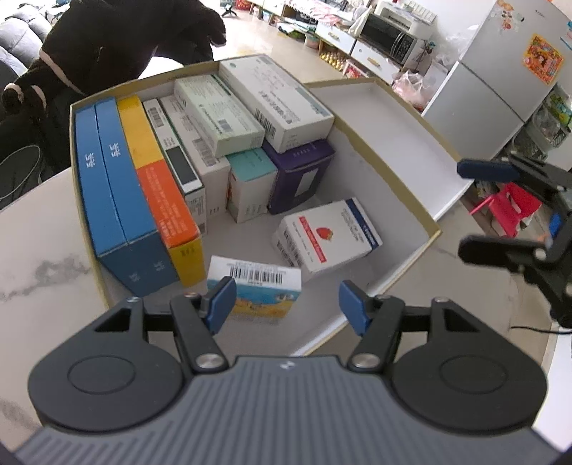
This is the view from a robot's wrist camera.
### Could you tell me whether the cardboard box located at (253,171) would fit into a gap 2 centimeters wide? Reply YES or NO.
NO

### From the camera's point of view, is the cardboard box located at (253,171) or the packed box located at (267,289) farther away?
cardboard box

